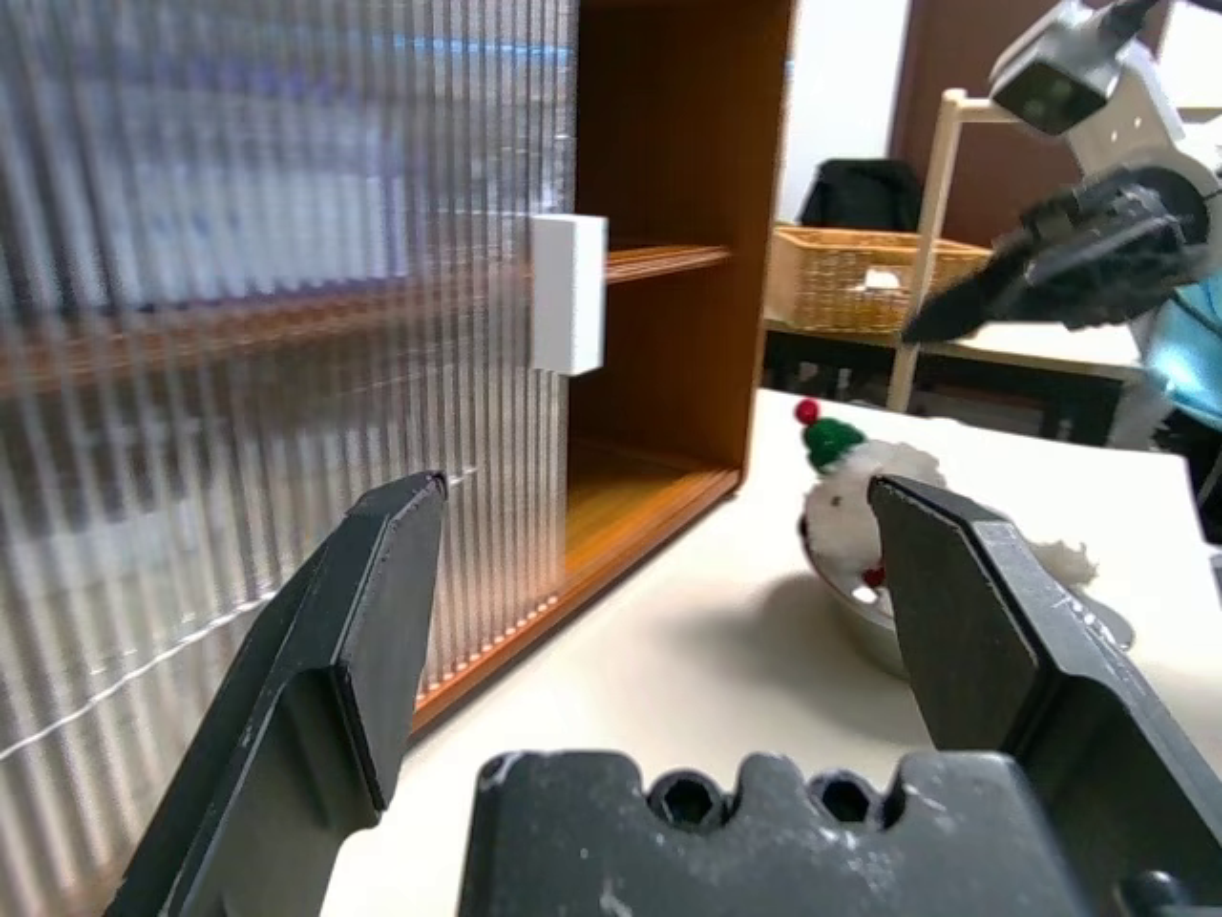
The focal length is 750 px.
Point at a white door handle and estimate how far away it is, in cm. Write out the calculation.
Location: (566, 293)
Edge pixels: (569, 214), (569, 375)
Size in the image = 375 − 214 = 161 px
True size ≈ 6.1 cm
Depth = focal length × true size ÷ size in the image = 750 × 6.1 ÷ 161 = 28.4 cm
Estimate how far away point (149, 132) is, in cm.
17.4
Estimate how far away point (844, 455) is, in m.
0.34
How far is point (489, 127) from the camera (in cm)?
26.6
